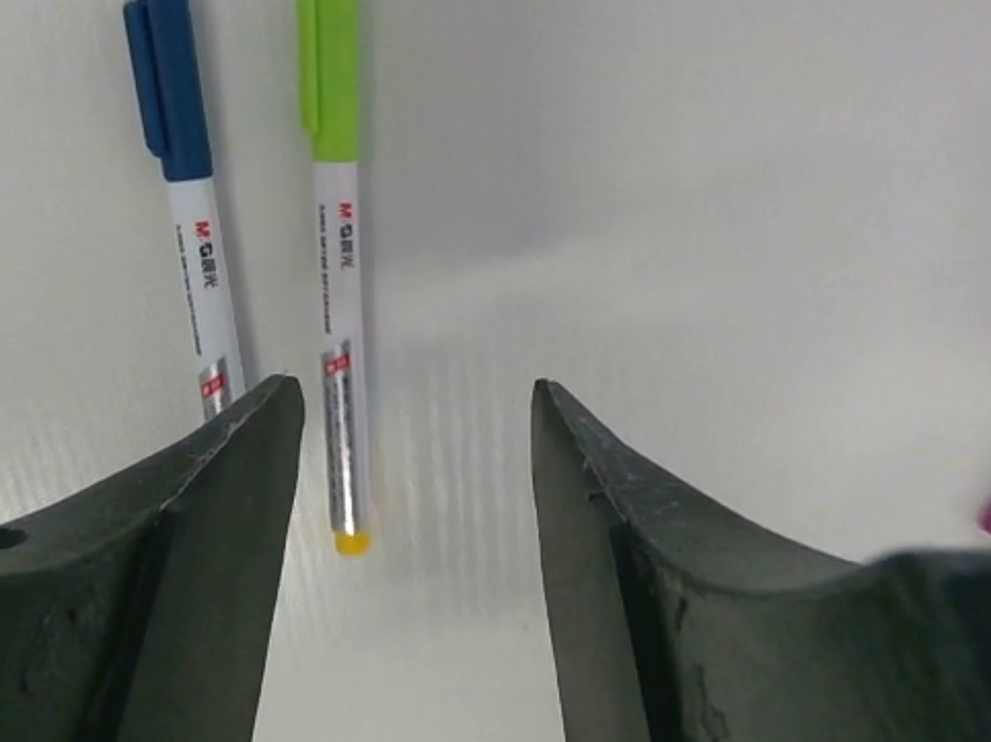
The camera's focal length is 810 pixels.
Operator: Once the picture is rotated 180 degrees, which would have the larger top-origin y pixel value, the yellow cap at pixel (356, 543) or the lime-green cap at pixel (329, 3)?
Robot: the lime-green cap
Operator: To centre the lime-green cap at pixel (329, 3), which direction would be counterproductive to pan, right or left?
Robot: right
